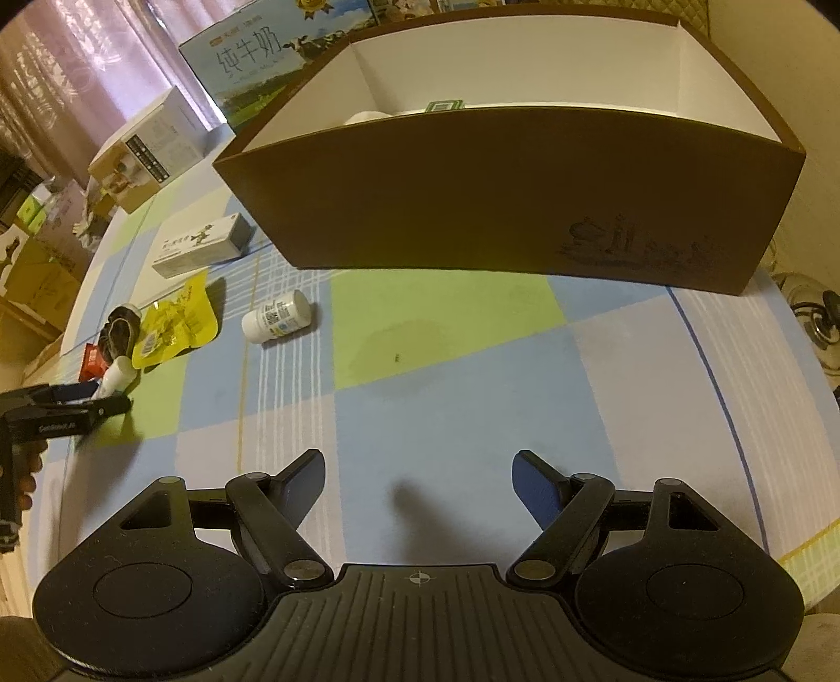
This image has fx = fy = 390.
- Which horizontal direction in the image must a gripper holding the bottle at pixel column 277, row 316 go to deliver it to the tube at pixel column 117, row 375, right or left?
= left
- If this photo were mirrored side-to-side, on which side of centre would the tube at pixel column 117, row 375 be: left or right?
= right
